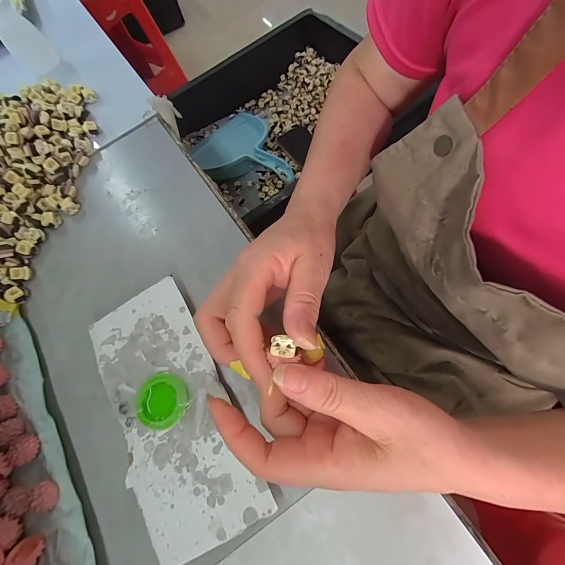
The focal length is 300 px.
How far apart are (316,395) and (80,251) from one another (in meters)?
0.282

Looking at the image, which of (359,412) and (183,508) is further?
(183,508)

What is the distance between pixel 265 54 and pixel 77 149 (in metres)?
0.629

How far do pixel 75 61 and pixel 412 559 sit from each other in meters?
0.639

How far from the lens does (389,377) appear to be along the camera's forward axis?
0.347m

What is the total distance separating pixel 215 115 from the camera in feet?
2.570

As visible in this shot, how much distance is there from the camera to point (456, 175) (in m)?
0.203

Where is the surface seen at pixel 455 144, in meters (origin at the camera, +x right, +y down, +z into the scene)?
(0.114, -0.091, 0.198)

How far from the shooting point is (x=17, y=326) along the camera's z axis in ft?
0.900

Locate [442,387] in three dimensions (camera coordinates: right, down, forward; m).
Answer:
(0.177, 0.116, 0.331)

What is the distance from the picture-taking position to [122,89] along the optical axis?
0.450m

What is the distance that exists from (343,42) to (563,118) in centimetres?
82.9

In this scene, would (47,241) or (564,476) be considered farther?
(47,241)

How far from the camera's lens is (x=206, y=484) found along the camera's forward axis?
20.7cm

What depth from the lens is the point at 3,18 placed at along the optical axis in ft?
1.195

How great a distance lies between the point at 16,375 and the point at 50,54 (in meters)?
0.436

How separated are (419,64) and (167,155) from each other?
261 millimetres

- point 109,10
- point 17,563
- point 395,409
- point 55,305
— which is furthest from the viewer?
point 109,10

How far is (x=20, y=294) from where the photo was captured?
28.6 cm

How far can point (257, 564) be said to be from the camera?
0.653 feet

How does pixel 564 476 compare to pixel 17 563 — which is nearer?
pixel 564 476

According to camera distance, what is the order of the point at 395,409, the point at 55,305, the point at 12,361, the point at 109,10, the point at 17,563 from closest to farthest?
the point at 395,409
the point at 17,563
the point at 12,361
the point at 55,305
the point at 109,10

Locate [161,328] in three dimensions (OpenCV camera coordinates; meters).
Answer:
(-0.101, 0.038, 0.249)
